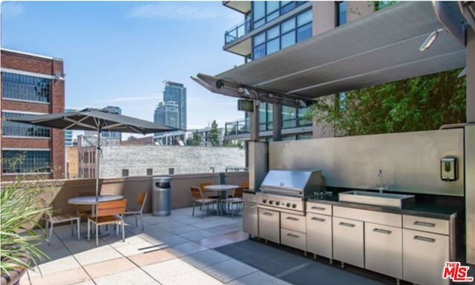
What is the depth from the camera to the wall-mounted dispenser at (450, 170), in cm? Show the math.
Opposite edges: (449, 156), (449, 181)
True span across the view ≈ 29.6 cm
Apparent span = 181 − 156 = 25 px
Focal length ≈ 280 px
Distance = focal length × true span ÷ apparent span = 280 × 29.6 ÷ 25 = 331.5 cm
